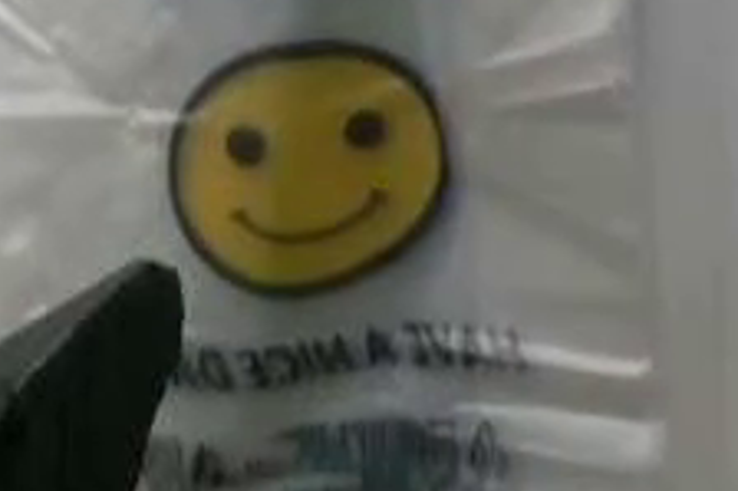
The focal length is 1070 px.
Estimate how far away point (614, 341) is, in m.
0.47
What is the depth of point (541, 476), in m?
0.50
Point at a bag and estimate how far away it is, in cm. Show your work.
Location: (331, 248)
Edge pixels: (4, 200), (636, 167)
Apparent span = √((636 - 4)² + (200 - 167)²) = 633 px
True span ≈ 29.3 cm
Distance = focal length × true span / apparent span = 1070 × 29.3 / 633 = 49.5 cm
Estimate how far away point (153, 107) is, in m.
0.48
